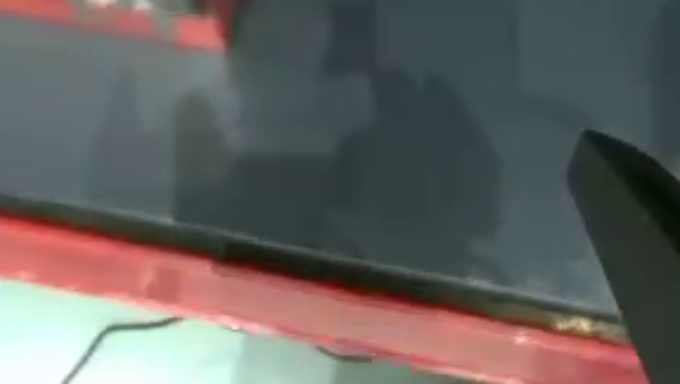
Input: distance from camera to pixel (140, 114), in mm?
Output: 261 millimetres
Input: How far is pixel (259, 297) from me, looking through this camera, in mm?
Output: 263 millimetres
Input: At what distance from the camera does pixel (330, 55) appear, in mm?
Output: 270 millimetres
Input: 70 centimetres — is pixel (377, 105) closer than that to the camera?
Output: yes
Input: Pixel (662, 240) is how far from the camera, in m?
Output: 0.112 metres
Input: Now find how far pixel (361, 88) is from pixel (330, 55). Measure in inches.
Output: 0.6 inches
